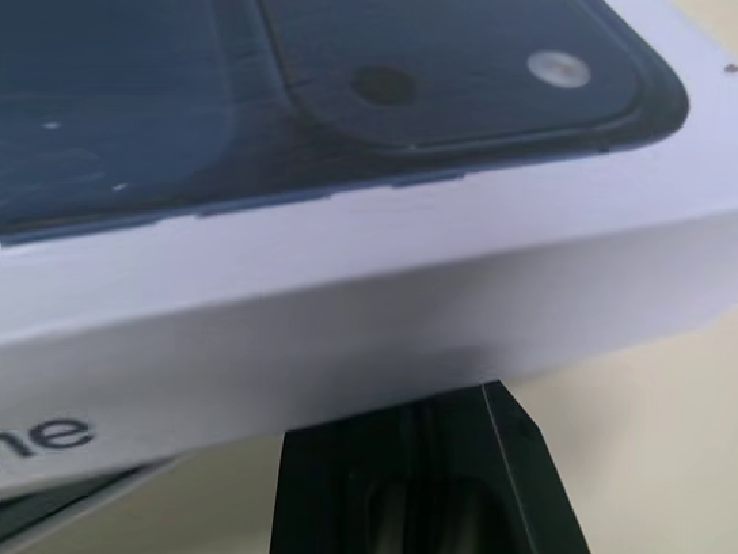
sensor-to-spot at [172, 421] distance:
6 centimeters
sensor-to-spot at [430, 437] distance:
6 centimeters
sensor-to-spot at [308, 355] distance:
6 centimeters
sensor-to-spot at [269, 367] distance:
6 centimeters
